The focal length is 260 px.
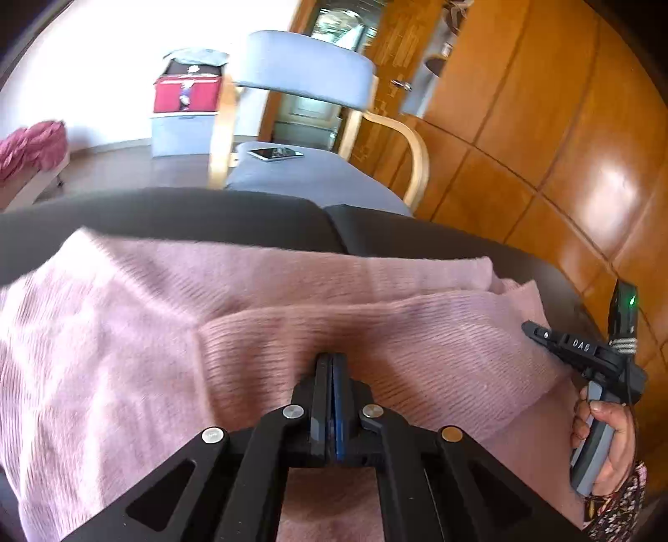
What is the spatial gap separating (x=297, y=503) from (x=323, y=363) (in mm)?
66

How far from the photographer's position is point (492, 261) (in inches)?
14.14

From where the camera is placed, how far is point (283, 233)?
231 mm

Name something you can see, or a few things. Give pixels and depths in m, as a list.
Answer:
- knit sweater (259,317): 0.116 m
- table (167,217): 0.198 m
- phone (276,153): 0.620 m
- armchair (309,71): 0.585 m

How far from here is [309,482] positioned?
84mm

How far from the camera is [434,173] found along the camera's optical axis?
1.097 metres

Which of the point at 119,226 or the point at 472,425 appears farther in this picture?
the point at 119,226

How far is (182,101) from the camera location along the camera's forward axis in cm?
118.7

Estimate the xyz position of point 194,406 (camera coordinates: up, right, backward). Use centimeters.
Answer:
(-4.9, -5.7, -9.0)

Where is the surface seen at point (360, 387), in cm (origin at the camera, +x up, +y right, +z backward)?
(-3.9, 1.3, -9.7)

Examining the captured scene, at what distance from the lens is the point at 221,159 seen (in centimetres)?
39.1

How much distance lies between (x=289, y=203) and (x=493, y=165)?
100.2cm

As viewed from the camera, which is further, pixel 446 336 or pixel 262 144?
pixel 262 144

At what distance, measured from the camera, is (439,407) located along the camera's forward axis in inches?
4.99

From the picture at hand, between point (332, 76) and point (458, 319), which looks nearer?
point (458, 319)

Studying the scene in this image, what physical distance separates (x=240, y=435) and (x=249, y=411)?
31 mm

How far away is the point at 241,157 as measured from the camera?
550 mm

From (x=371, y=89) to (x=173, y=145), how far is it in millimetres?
1539
